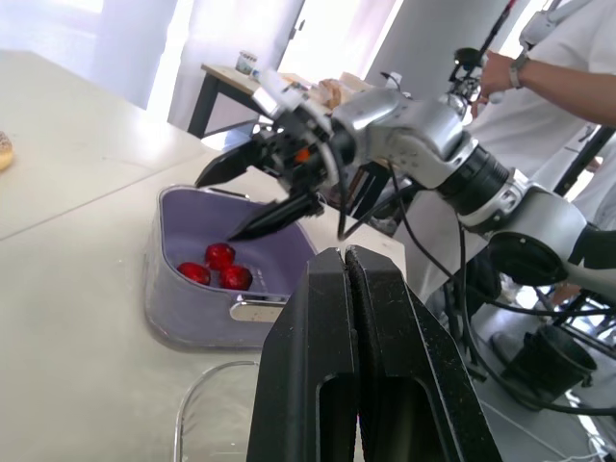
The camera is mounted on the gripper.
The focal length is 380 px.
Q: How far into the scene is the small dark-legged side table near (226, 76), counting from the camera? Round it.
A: 122 cm
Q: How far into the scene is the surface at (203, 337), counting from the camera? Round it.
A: 29 cm
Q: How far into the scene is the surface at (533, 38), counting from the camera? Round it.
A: 94 cm
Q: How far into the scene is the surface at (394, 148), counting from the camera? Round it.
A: 34 cm
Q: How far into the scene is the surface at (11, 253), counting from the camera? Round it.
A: 30 cm
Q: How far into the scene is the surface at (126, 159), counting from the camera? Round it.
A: 52 cm
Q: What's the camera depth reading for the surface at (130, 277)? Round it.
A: 34 cm
